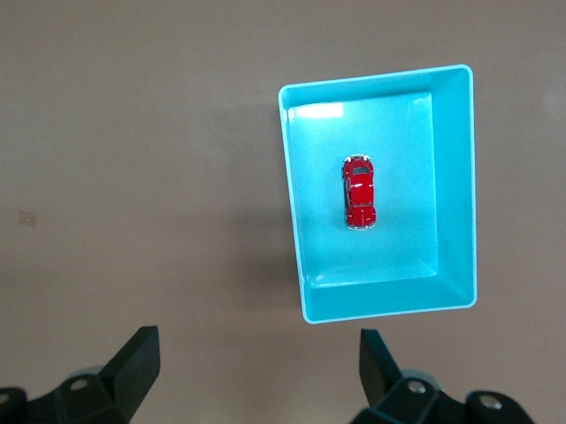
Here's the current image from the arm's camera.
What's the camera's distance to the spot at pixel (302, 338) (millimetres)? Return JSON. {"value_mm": 582}
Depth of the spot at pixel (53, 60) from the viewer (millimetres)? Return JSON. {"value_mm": 512}
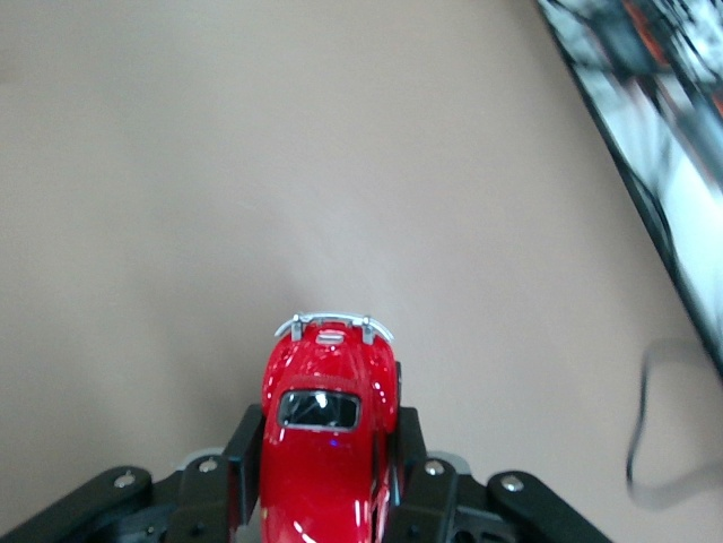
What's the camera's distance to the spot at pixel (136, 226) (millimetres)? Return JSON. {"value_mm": 352}
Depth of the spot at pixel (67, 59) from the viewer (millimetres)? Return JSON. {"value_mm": 356}
